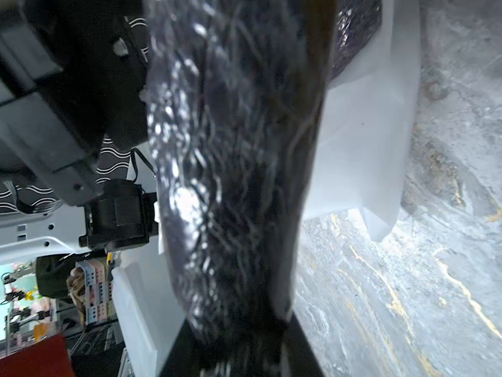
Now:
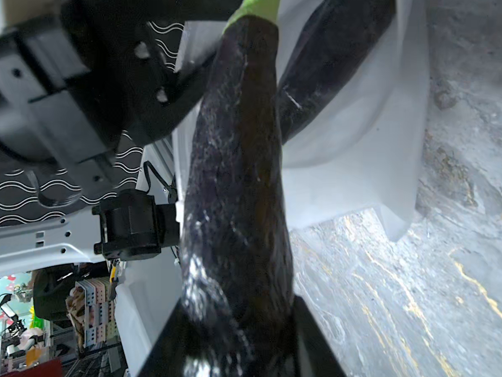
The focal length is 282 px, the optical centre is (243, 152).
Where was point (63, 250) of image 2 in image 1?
[47, 243]
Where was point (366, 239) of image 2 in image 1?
[351, 235]
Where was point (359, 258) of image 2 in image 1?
[343, 253]
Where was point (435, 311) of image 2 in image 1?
[418, 310]
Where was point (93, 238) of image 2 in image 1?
[78, 231]
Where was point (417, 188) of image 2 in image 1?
[403, 184]
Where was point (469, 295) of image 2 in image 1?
[452, 297]
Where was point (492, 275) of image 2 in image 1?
[477, 278]
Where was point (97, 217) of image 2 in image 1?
[82, 209]
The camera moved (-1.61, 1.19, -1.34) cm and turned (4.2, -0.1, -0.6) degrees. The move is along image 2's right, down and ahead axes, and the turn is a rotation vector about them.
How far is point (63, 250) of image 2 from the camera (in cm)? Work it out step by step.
In image 1: (47, 243)
Lens distortion: small, but non-square pixels can throw off triangulation
Estimated depth ~ 34.7 cm
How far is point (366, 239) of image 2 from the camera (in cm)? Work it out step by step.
In image 1: (351, 235)
Lens distortion: small, but non-square pixels can throw off triangulation
Estimated depth ~ 24.0 cm
